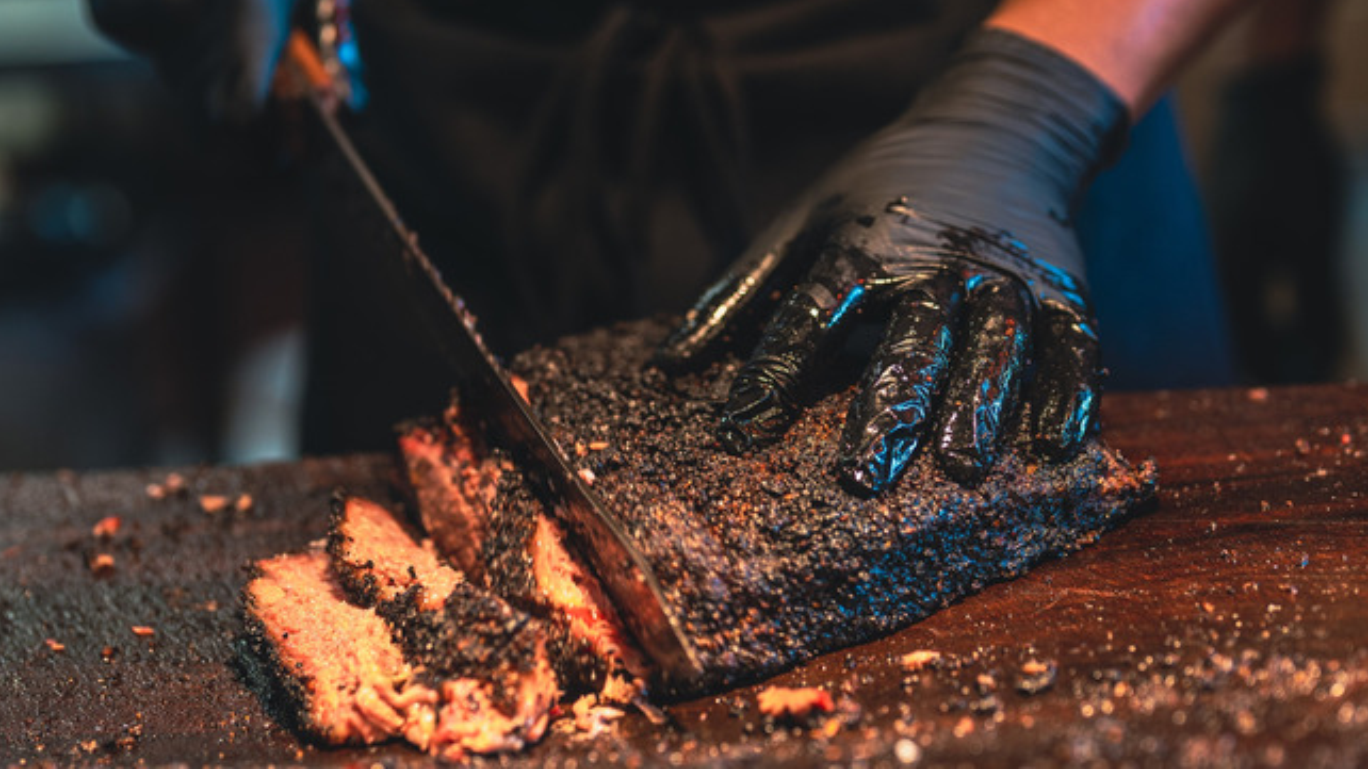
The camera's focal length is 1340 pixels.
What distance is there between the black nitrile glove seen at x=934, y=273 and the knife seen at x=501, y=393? 0.172 m
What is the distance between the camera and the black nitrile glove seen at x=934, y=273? 0.520 m
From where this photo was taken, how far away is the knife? 0.505 m
